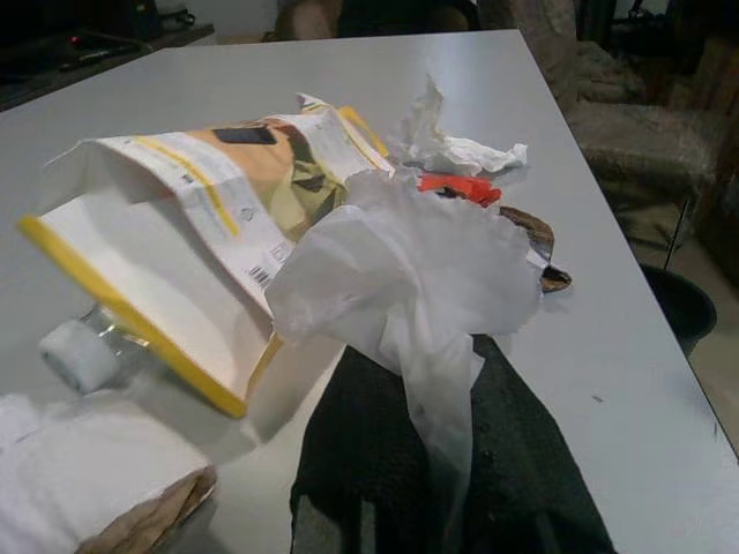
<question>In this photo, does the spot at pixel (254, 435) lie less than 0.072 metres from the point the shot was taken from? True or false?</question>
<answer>false</answer>
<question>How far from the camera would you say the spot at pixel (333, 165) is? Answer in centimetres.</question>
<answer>The camera is 25.2 centimetres from the spot at pixel (333, 165).</answer>
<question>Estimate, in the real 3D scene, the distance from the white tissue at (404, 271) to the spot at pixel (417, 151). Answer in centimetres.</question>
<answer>I get 30.5 centimetres.</answer>
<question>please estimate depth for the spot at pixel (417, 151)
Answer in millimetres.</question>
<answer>Its depth is about 365 millimetres.</answer>
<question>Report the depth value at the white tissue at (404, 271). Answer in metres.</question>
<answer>Roughly 0.077 metres from the viewpoint.</answer>
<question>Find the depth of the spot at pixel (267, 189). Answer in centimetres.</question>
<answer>Looks like 21.0 centimetres.</answer>
